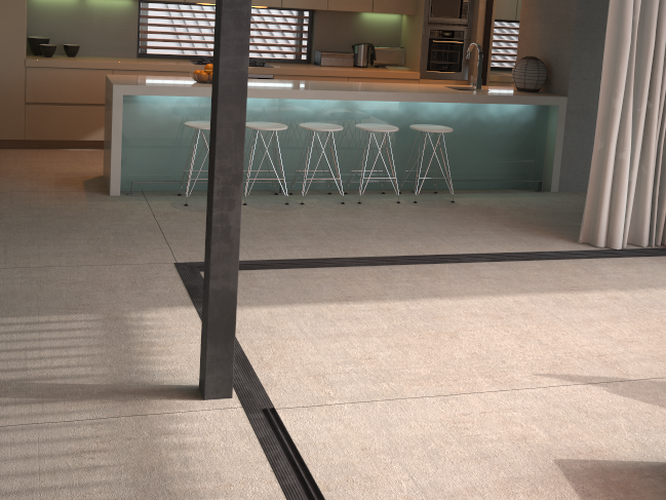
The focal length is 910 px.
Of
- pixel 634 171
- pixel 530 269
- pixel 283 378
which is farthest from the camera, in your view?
pixel 634 171

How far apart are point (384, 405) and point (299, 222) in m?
2.99

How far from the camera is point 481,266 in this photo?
613cm

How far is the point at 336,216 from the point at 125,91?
1.94 metres

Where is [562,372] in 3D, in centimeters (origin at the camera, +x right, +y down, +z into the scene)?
(111, 58, 451)

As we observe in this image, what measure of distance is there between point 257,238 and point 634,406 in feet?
9.68

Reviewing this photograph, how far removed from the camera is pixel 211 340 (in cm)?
384

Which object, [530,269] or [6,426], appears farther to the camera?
[530,269]

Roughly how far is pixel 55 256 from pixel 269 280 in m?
1.35

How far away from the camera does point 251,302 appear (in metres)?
5.16

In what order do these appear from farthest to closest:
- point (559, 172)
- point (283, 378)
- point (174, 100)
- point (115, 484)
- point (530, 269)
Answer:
point (559, 172) → point (174, 100) → point (530, 269) → point (283, 378) → point (115, 484)

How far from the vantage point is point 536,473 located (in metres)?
3.56

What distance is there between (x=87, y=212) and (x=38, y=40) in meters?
3.15

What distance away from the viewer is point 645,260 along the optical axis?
21.5 ft

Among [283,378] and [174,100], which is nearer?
[283,378]

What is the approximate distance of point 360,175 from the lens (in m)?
8.08

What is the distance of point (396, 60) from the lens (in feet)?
33.9

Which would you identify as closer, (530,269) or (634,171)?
(530,269)

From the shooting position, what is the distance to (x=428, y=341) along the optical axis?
15.7 feet

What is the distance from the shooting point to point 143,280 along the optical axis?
210 inches

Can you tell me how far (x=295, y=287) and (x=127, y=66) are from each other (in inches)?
177

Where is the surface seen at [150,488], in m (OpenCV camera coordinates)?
(-0.63, 0.81, 3.24)

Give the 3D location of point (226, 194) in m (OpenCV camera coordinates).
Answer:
(-0.43, -0.23, 3.68)
